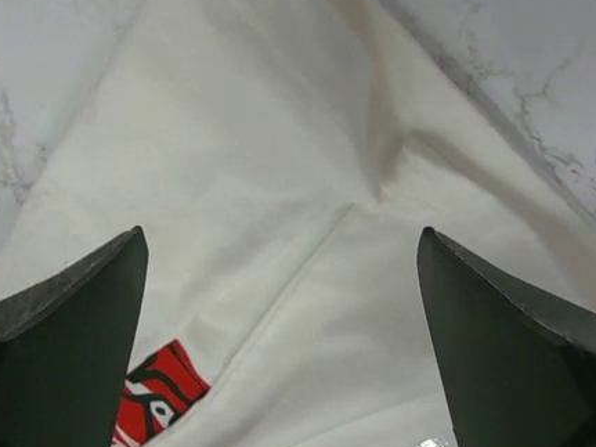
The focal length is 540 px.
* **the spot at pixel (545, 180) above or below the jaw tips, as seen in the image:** above
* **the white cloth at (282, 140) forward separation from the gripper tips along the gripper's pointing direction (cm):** 7.9
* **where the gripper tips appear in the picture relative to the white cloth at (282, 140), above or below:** below
